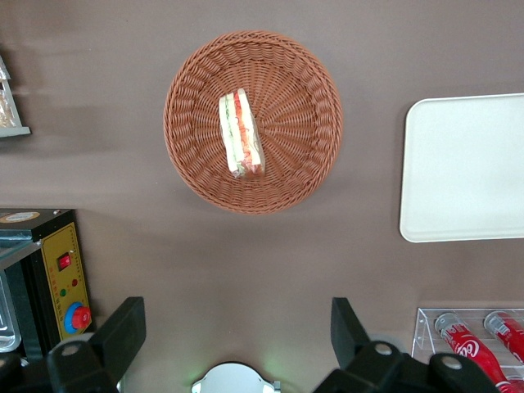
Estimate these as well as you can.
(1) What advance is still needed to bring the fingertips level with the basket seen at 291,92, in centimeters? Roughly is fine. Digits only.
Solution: 41
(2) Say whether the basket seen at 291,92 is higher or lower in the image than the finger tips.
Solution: higher
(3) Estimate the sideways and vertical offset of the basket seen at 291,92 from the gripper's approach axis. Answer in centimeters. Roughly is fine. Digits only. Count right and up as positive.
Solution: 6, 17
